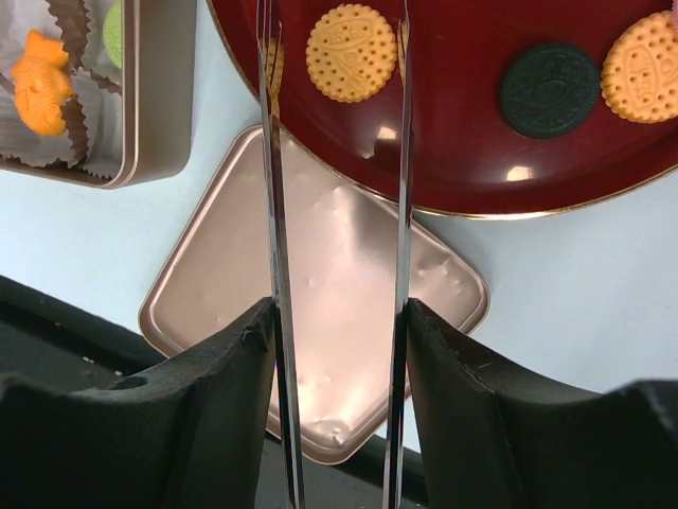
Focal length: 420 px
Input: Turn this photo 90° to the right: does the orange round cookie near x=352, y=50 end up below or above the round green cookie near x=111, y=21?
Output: Below.
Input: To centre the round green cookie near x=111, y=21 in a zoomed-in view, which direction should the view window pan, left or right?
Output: Left.
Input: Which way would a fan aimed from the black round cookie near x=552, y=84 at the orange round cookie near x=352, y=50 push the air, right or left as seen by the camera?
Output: Left.
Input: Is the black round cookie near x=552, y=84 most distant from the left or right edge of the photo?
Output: Left.
